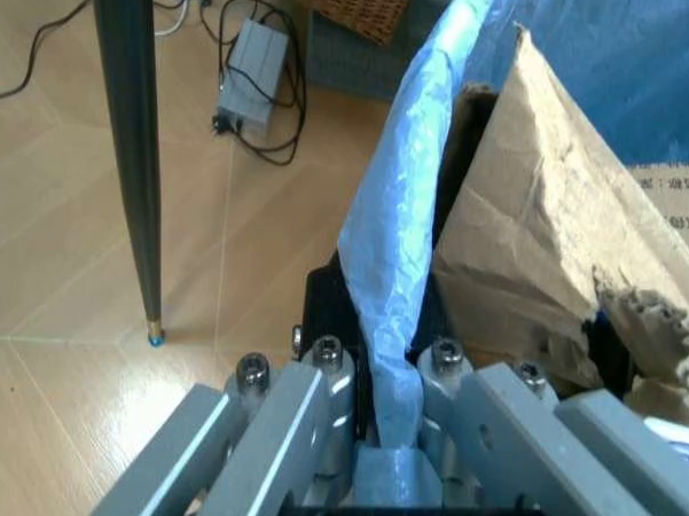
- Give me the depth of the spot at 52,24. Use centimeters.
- It's about 93.0 cm away.
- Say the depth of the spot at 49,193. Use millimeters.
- 806 mm, roughly.
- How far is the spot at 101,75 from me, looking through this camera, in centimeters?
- It's 92.2 cm away.
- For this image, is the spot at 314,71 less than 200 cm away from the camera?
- Yes.
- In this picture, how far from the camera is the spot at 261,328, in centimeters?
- About 84.4 cm from the camera.
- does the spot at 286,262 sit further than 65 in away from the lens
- No.
